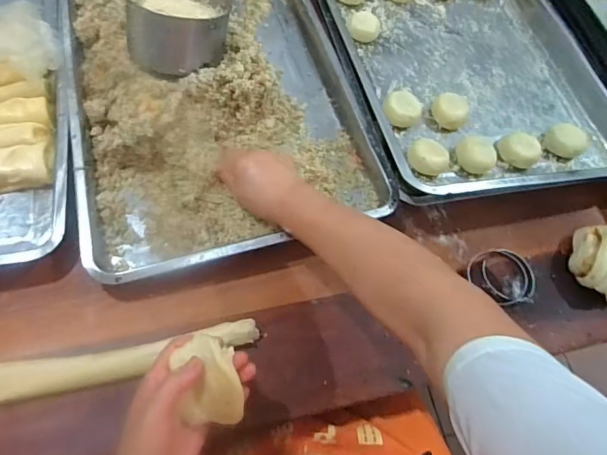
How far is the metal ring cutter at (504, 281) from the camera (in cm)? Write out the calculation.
Edge pixels: (476, 256), (532, 299)
Real span across the view ≈ 9.1 cm
Apparent span = √((532 - 476)² + (299 - 256)²) = 71 px
Focal length ≈ 450 px
Distance from the camera = focal length × real span / apparent span = 450 × 9.1 / 71 = 57.7 cm
